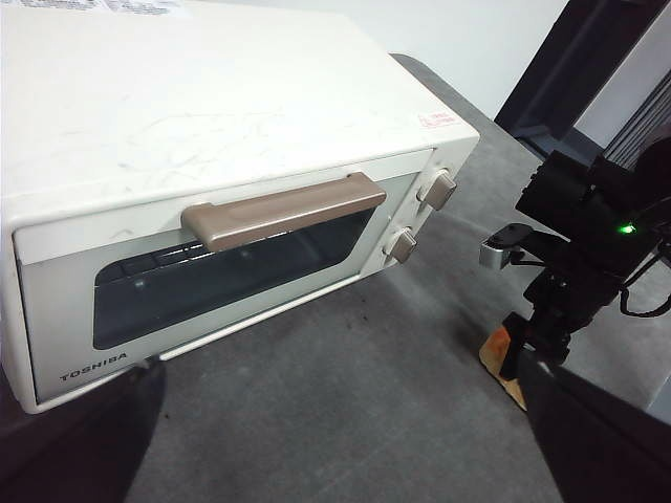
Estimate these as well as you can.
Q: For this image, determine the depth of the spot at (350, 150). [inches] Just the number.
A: 12.8
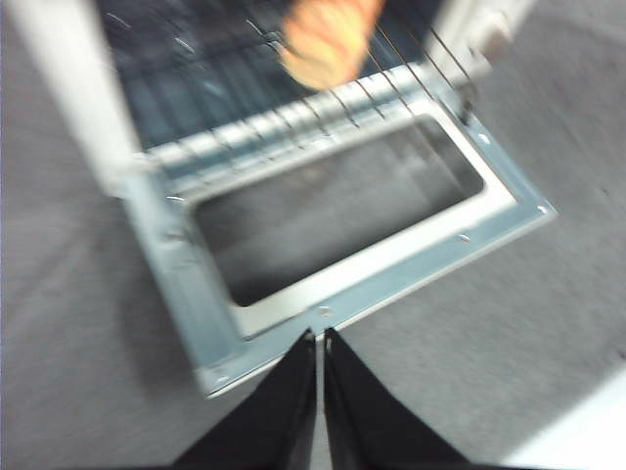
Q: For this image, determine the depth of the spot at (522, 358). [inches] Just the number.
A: 13.6
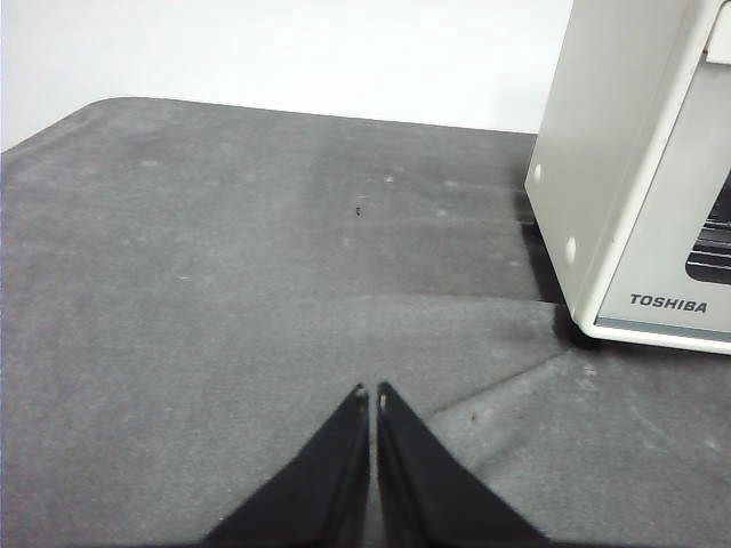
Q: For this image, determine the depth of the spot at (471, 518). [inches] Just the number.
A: 2.7
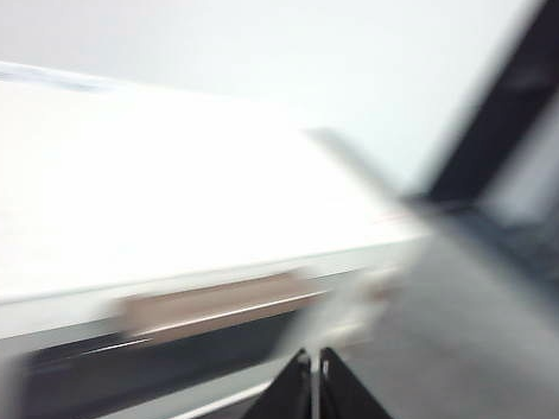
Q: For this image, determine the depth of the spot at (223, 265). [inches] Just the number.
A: 12.0
